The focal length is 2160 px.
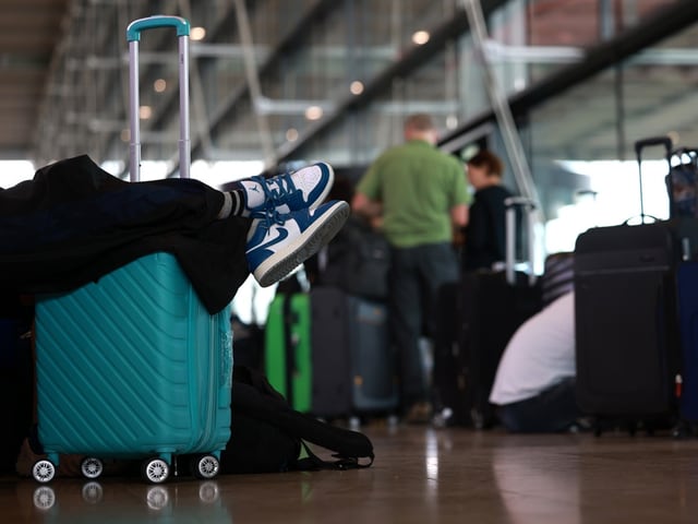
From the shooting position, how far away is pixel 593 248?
837 cm

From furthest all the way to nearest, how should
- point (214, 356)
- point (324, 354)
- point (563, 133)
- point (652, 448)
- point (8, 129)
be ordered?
point (8, 129), point (563, 133), point (324, 354), point (652, 448), point (214, 356)

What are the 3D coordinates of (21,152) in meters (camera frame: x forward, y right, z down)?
(62.32, -9.45, -3.16)

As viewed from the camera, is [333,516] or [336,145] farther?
[336,145]

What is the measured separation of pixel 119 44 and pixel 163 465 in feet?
101

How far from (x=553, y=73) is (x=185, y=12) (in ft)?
47.4

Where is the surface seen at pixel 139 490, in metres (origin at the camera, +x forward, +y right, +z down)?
(4.72, -0.46, 0.50)

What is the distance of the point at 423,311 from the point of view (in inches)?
486

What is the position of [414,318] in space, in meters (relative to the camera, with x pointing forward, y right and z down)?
(12.17, 0.37, 0.32)

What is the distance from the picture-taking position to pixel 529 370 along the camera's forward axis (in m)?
9.14

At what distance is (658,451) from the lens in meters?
6.46

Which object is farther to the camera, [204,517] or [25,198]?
[25,198]

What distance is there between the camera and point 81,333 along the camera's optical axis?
5062 mm

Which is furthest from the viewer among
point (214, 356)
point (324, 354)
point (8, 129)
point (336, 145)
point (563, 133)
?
point (8, 129)

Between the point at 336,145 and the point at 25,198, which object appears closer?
the point at 25,198

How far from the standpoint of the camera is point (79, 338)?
5.07m

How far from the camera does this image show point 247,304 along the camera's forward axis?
18098mm

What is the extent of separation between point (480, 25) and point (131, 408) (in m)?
10.9

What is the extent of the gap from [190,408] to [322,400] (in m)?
6.84

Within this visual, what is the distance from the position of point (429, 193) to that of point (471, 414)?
215 cm

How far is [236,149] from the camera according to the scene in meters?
31.0

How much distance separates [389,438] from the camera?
8.78 m

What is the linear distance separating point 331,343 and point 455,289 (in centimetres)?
106
